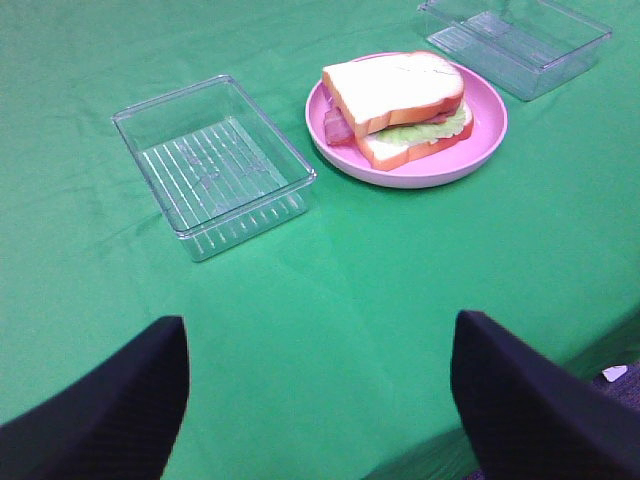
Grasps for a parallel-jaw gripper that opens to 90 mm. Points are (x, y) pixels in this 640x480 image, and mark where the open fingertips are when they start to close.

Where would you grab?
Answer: [[148, 212], [176, 202]]

